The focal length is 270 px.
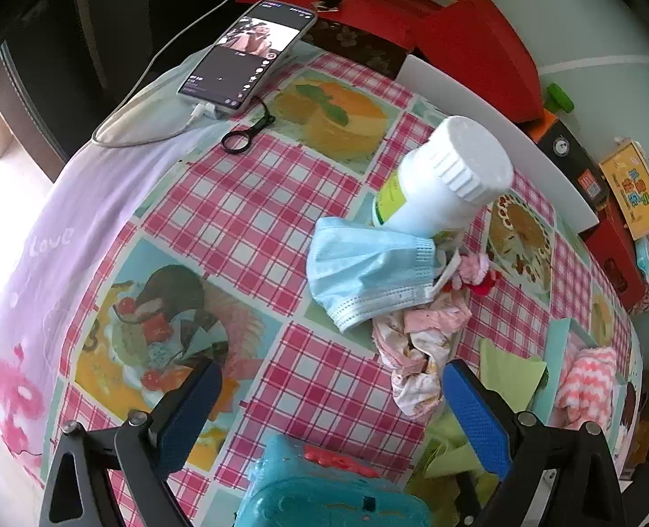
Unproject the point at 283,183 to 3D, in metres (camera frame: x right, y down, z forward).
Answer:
(-0.031, -0.062, 0.202)

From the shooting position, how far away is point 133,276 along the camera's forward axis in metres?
0.148

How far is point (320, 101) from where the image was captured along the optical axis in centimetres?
23.8

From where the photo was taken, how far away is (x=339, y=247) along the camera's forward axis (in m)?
0.168

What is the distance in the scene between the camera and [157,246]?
0.520ft

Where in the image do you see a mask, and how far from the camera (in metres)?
[367, 269], 0.161 metres

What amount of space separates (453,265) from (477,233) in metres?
0.095

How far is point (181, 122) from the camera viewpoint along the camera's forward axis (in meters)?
0.202

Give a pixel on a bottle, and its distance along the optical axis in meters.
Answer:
(443, 180), 0.127 meters

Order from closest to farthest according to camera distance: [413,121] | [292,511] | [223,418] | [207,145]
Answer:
[292,511], [223,418], [207,145], [413,121]

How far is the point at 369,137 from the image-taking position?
23.5 centimetres

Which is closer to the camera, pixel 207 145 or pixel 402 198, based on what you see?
pixel 402 198

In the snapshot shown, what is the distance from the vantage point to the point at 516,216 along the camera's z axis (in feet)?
0.829

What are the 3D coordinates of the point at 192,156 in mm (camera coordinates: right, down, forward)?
(-104, -87, 188)

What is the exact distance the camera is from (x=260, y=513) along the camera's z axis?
0.062m

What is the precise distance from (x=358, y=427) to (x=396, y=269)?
10.5 cm

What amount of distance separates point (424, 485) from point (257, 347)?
0.541 ft

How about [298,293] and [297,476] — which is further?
[298,293]

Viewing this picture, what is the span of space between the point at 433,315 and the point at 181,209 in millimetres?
186
